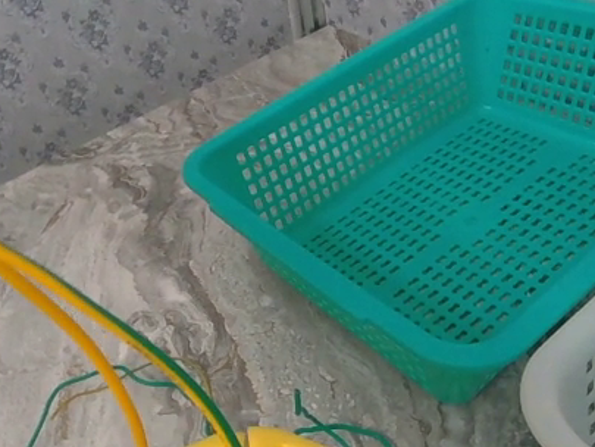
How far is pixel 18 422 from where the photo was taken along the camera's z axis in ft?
1.267

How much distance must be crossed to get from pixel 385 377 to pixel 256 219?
13.4cm

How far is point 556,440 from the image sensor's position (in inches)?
8.93

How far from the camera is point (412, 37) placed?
0.506 m

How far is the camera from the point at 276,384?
1.257 ft

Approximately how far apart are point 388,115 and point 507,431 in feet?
0.919

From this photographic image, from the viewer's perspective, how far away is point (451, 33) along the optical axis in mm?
534

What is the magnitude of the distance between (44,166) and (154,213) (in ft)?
0.636

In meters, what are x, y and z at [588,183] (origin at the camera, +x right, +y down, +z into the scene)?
(0.228, -0.031, 0.477)

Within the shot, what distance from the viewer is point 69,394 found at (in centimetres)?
39.8

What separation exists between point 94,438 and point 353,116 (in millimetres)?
320

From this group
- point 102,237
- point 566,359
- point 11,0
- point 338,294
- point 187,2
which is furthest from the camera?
point 187,2

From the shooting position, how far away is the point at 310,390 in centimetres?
37.6

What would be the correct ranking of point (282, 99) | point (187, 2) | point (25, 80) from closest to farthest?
point (282, 99)
point (25, 80)
point (187, 2)

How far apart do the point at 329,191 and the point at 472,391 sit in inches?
8.52

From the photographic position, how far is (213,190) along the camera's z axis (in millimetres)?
378

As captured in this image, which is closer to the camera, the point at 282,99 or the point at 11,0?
the point at 282,99

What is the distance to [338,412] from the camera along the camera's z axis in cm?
36.2

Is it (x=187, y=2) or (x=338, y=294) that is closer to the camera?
(x=338, y=294)

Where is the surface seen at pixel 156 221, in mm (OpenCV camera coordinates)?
(-134, -2, 535)

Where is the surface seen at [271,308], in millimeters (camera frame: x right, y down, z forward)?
(-21, 64, 434)

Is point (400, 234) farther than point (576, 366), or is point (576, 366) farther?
point (400, 234)

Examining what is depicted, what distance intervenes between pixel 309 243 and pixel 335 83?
13.1 centimetres
